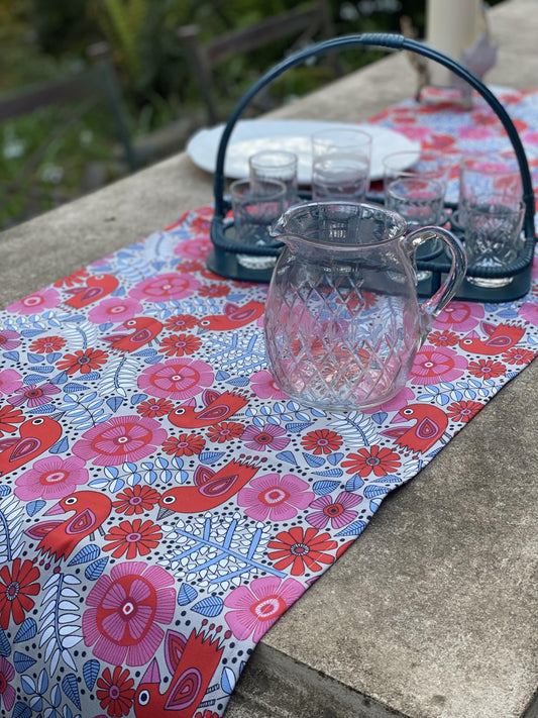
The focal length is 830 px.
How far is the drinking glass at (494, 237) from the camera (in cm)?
111.7
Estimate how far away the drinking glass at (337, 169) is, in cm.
127.9
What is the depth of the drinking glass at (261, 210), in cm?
118.1
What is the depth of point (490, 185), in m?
1.171
